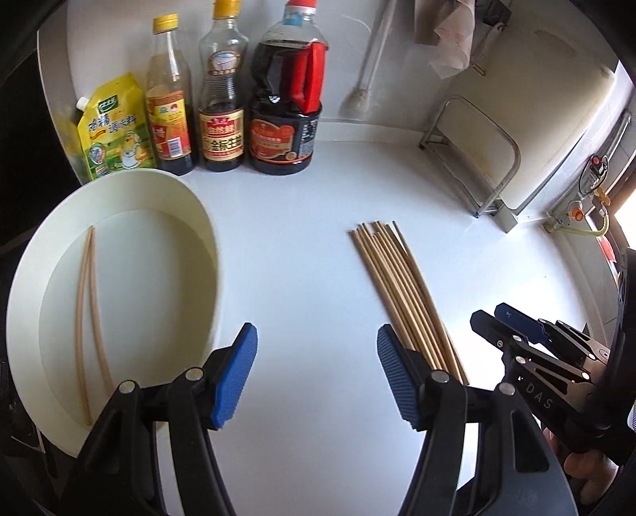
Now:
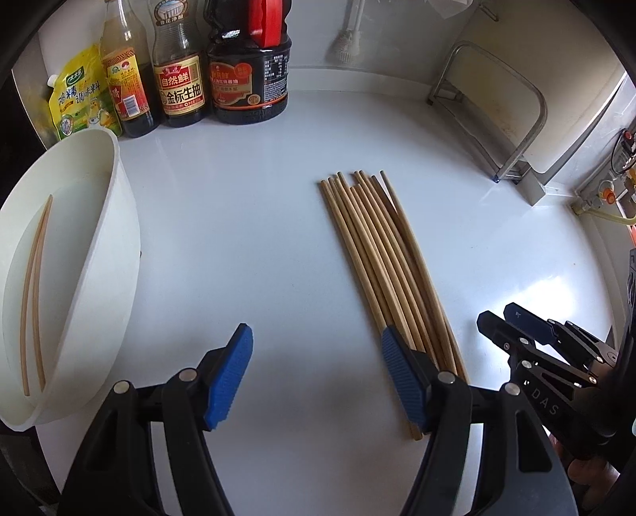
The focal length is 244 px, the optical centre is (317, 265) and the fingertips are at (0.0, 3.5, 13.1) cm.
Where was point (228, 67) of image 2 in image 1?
[274, 127]
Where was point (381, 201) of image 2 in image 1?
[395, 245]
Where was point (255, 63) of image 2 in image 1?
[297, 126]
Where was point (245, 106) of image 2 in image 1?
[283, 161]
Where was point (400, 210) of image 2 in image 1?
[409, 252]
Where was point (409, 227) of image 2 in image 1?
[416, 264]
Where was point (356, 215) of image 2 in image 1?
[380, 257]
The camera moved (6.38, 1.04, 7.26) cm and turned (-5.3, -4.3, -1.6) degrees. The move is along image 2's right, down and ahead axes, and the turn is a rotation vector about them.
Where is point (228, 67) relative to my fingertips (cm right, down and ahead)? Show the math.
Match in image 1: (274, 127)
Lens distortion: too large to triangulate
Estimated depth: about 18.0 cm
Right of the camera: about -9.4 cm
Down from the camera: about -20.9 cm
From the fingertips = (right, down, depth) - fingertips = (-9.4, -20.9, 18.0) - (0.0, 3.5, 13.1) = (-9.4, -24.4, 4.9) cm
If I closed now, would that point be between the fingertips? no
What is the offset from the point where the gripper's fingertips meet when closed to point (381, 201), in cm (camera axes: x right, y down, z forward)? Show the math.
Match in image 1: (395, 245)
Lens distortion: small
With the camera's turn undone = (395, 245) rotated by (5.3, 4.3, 1.6) degrees = (418, 224)
Disparity in x = 418 - 381 = 37 px
Pixels from centre = 418 - 317 = 101 px
Depth = (focal length * move right - pixels from centre * move ahead) / disparity = (244 * 6.38 - 101 * 7.26) / 37 = (1556.72 - 733.26) / 37 = 823.46 / 37 = 22.3 cm
Right of the camera: about 6.2 cm
Down from the camera: about -6.2 cm
From the fingertips = (right, down, depth) - fingertips = (6.2, -6.2, 22.3) - (0.0, 3.5, 13.1) = (6.2, -9.7, 9.2) cm
If I closed now, would that point be between the fingertips? no
